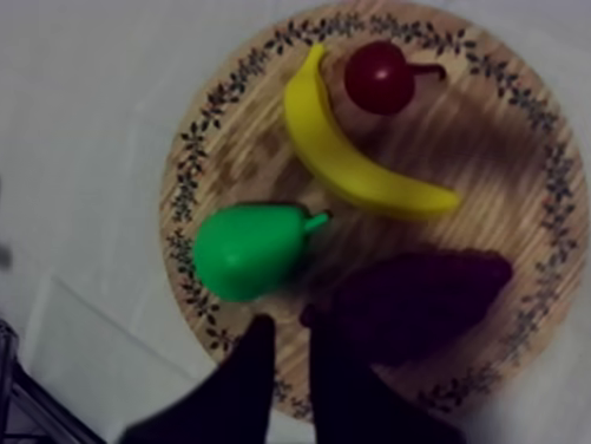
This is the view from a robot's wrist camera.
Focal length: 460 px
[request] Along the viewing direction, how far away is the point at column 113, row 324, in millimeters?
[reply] 378 mm
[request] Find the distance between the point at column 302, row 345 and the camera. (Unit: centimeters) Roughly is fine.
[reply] 32 cm
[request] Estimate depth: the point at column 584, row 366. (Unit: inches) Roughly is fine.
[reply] 10 in
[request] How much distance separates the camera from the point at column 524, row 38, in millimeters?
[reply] 282 mm
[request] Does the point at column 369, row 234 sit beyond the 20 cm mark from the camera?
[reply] Yes
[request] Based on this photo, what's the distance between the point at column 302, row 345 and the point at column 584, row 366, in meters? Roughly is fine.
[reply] 0.20 m
